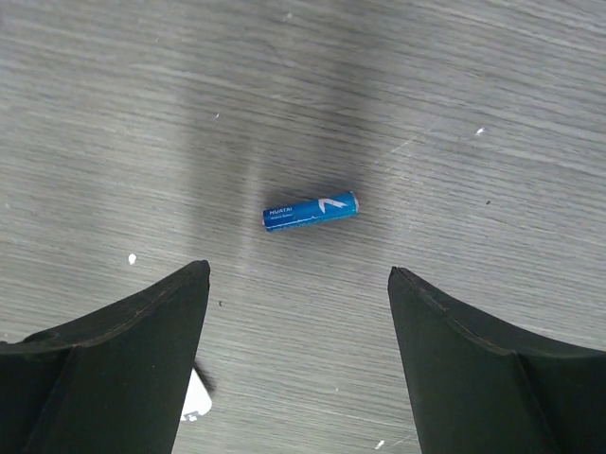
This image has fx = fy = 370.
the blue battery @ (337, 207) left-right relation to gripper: right
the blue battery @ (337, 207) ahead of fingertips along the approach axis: 1.2 in
